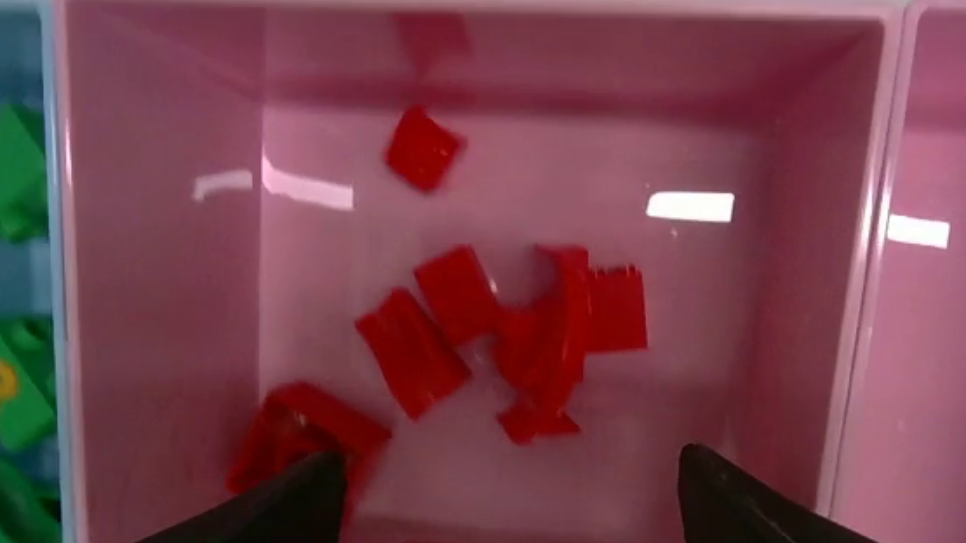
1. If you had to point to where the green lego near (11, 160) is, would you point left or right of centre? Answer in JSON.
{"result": "left"}
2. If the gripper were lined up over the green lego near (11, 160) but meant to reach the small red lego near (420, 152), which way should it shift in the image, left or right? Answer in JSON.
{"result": "right"}
